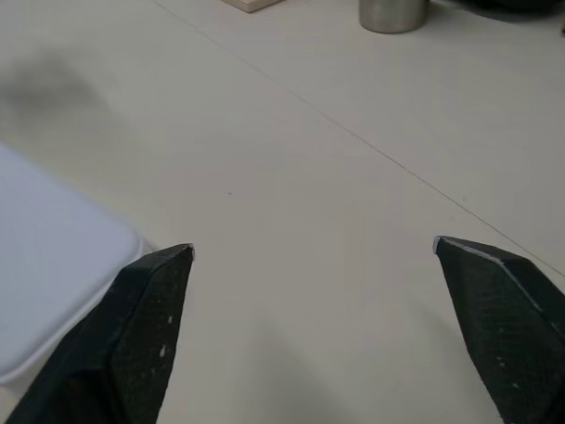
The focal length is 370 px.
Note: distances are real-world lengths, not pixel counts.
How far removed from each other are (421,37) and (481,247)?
1.107 ft

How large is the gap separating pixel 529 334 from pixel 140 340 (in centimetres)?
7.0

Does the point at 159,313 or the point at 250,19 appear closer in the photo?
the point at 159,313

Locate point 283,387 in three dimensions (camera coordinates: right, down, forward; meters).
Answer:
(0.000, 0.068, 0.140)

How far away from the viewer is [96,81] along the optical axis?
14.17 inches

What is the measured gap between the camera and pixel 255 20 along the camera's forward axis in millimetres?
416

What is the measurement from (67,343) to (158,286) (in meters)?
0.020

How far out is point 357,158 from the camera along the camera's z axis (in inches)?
10.02

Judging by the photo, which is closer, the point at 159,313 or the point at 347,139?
the point at 159,313

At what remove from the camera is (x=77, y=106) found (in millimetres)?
331

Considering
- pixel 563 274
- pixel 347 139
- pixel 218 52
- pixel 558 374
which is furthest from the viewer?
pixel 218 52

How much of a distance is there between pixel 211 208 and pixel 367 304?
0.377ft

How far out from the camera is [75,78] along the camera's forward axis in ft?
1.203

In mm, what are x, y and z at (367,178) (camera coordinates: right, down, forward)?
(56, -22, 240)

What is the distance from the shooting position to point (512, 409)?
0.068 meters

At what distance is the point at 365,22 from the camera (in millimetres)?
380

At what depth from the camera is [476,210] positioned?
0.707ft

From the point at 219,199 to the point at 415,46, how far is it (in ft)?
0.825

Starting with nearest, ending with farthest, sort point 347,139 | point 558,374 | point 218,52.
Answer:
1. point 558,374
2. point 347,139
3. point 218,52

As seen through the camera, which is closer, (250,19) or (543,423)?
(543,423)

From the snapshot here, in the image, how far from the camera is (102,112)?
0.320 metres

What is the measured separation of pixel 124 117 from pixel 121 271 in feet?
0.901

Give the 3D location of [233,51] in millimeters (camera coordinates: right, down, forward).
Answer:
(-50, -164, 373)
